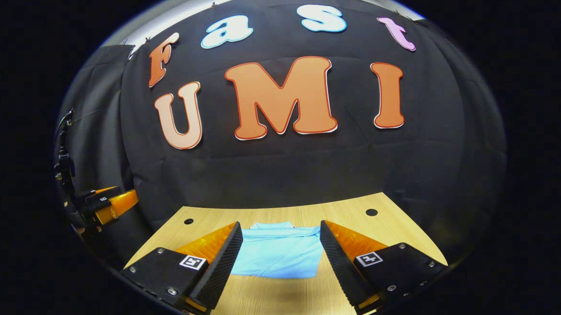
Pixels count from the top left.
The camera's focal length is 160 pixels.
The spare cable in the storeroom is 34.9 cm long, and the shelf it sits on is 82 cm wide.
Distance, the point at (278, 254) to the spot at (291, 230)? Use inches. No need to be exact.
That's roughly 5 inches.

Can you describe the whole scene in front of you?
My black and orange gripper jaws reach in from the bottom, over a light wooden table with a piece of light blue fabric lying on it. Behind the table hangs a dark curtain with big colourful letters reading "Fast UMI". Another black and orange device is visible at the left edge.

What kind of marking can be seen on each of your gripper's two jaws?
A square black-and-white marker

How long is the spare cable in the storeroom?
34.9 cm

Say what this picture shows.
A fisheye view shows a gripper's two jaws on either side of a light blue cloth on a wooden surface, with large letters on a black backdrop behind.

